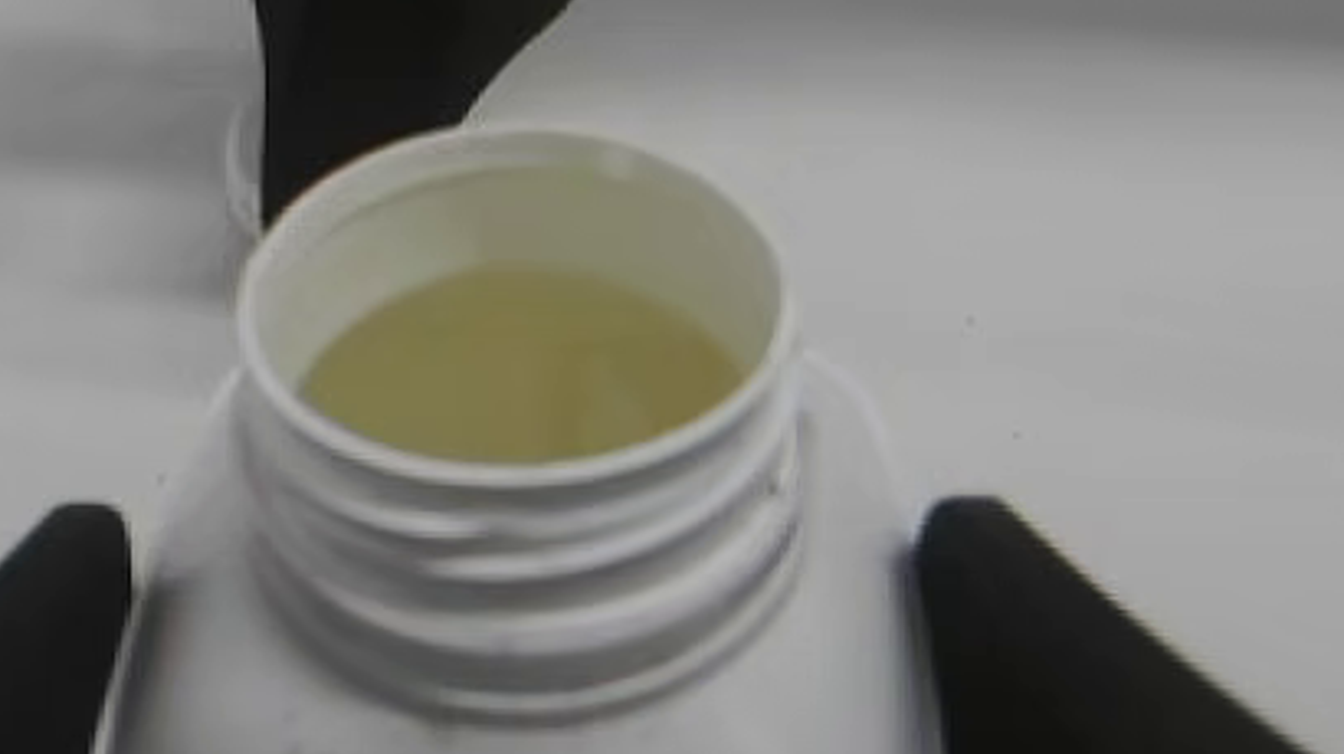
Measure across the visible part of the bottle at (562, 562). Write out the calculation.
Actual size ≈ 5.2 cm
Edges: (149, 562), (906, 562)
Size in the image = 906 − 149 = 757 px
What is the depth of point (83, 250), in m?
0.293
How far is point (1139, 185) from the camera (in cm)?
29.7
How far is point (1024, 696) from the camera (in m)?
0.096
